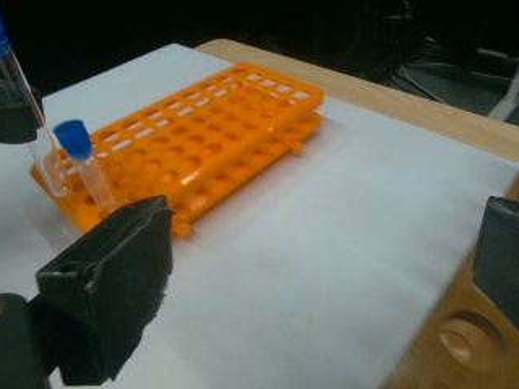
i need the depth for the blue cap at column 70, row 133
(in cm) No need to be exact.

19 cm

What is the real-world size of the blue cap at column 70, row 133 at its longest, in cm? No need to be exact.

2 cm

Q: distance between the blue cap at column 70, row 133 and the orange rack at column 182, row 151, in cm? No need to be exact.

10 cm

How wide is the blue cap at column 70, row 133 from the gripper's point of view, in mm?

14 mm

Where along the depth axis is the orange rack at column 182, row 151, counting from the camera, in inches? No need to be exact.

11 in

